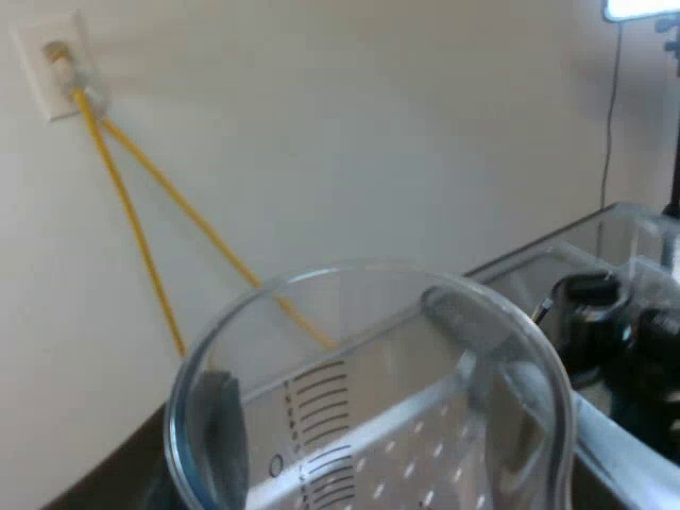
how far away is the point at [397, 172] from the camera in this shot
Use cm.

107.8 centimetres

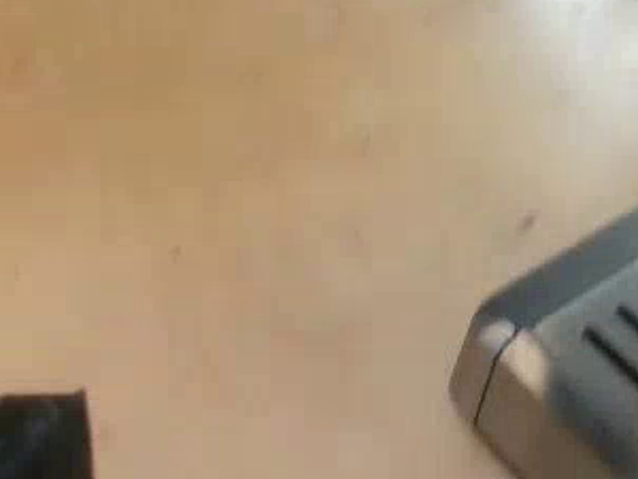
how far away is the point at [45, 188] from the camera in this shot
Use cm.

58.5 centimetres

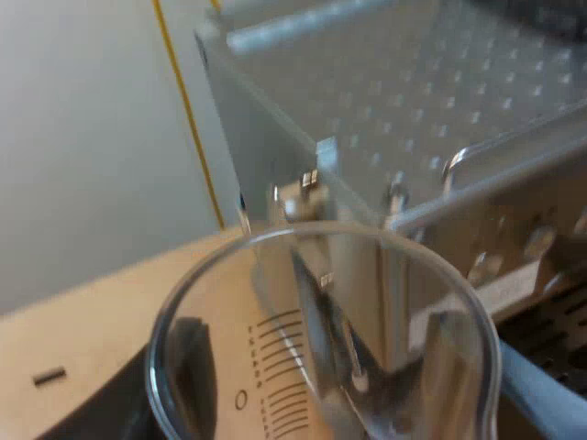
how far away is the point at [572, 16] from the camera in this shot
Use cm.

28.6 centimetres

